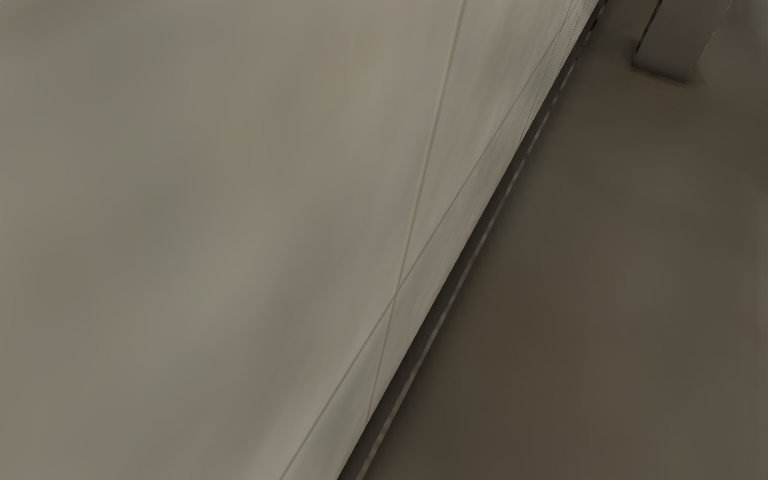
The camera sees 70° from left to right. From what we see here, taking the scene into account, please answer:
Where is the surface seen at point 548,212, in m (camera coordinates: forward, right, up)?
(0.997, 0.296, 0.049)

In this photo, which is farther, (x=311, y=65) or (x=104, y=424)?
(x=311, y=65)

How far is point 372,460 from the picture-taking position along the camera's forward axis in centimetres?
64.6

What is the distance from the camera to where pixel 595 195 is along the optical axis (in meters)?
1.05

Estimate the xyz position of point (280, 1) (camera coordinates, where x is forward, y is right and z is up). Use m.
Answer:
(0.127, -0.024, 0.055)

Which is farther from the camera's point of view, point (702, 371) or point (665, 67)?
point (665, 67)

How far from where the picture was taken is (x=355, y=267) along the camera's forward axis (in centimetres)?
28.8

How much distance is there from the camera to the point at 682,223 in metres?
1.02

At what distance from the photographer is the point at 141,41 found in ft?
0.31

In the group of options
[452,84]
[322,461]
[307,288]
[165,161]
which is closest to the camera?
[165,161]

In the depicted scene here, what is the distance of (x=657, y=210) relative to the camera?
1042 millimetres

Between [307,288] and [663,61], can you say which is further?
[663,61]

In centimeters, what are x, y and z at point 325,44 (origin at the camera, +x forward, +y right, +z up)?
(15.6, -1.7, 5.5)

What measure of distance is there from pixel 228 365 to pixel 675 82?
1534mm

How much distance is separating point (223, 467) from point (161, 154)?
0.521 feet

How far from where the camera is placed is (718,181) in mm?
1134

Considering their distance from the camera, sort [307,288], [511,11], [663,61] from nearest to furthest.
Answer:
[307,288] → [511,11] → [663,61]

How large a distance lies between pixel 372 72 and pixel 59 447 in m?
0.15

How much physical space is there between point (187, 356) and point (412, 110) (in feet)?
0.53

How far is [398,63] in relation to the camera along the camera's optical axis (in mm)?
220

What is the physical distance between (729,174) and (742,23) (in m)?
0.92

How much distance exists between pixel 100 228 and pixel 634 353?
0.83 m

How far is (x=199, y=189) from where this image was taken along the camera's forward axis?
0.13 meters
